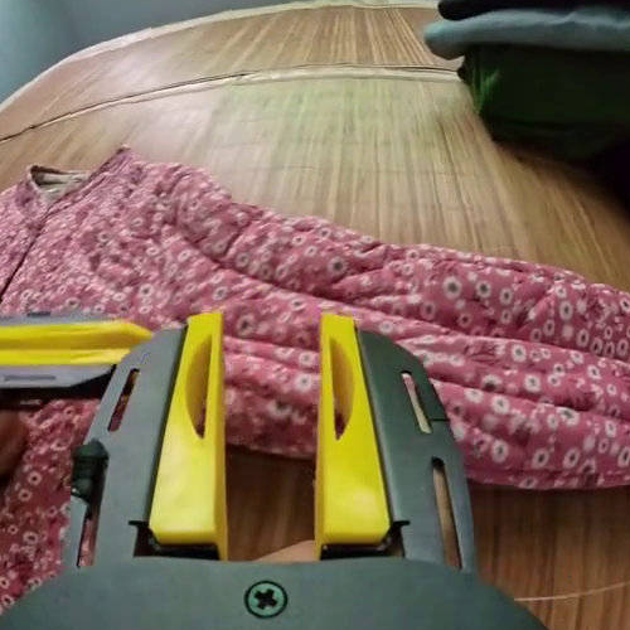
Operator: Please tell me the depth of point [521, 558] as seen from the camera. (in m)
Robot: 0.166
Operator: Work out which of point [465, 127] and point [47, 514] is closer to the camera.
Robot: point [47, 514]
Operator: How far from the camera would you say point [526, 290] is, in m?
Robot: 0.218
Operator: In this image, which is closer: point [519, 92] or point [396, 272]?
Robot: point [396, 272]
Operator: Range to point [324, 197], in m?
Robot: 0.359
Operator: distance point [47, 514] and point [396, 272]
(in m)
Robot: 0.292
